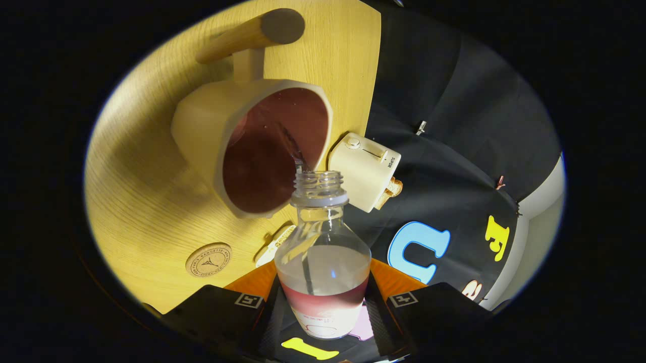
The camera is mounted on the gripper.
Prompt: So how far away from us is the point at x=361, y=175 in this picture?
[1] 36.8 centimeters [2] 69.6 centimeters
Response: [1] 36.8 centimeters

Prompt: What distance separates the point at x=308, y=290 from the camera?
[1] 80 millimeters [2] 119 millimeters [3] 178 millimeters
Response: [1] 80 millimeters

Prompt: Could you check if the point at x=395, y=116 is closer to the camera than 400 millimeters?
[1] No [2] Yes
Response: [1] No

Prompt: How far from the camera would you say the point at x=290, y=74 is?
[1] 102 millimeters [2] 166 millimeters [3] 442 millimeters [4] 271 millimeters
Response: [2] 166 millimeters

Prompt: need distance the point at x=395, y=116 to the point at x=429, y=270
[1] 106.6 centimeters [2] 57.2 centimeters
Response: [1] 106.6 centimeters

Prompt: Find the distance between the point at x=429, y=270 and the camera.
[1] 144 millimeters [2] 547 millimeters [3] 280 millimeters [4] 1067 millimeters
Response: [2] 547 millimeters

